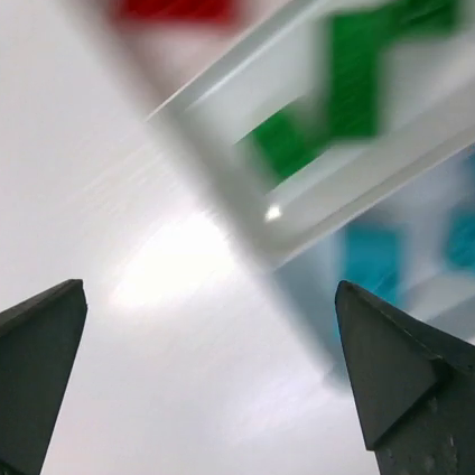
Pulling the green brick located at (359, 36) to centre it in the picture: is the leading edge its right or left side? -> Left
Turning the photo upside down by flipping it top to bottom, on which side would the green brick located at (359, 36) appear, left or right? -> Right
